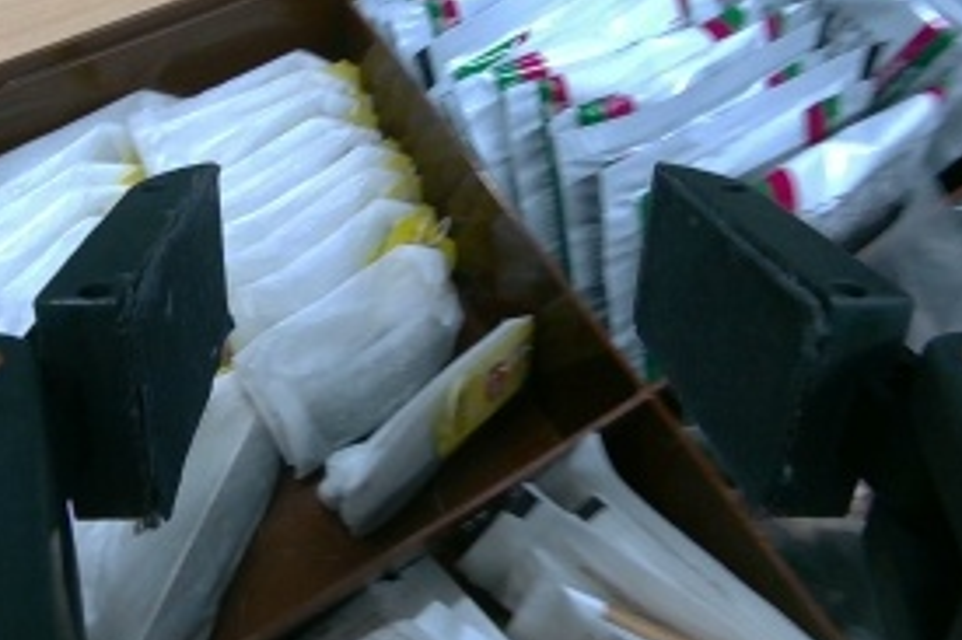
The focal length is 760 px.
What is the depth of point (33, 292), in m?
0.163
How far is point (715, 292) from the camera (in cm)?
9.2
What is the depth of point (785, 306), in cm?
7.8
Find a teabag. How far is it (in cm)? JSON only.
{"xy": [337, 365], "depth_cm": 17.2}
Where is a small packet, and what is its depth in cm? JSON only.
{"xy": [379, 470], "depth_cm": 15.2}
